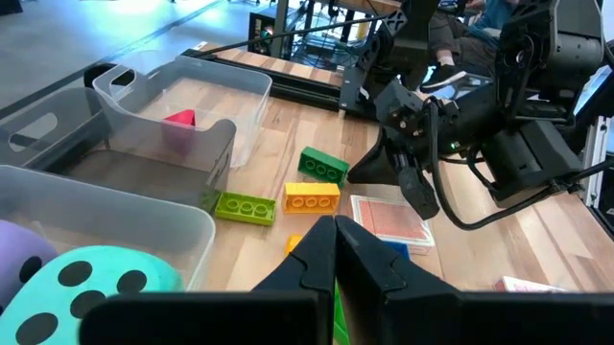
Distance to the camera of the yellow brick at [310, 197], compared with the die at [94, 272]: farther.
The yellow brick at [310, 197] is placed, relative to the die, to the right in this shot.
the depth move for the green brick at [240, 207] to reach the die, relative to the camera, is closer
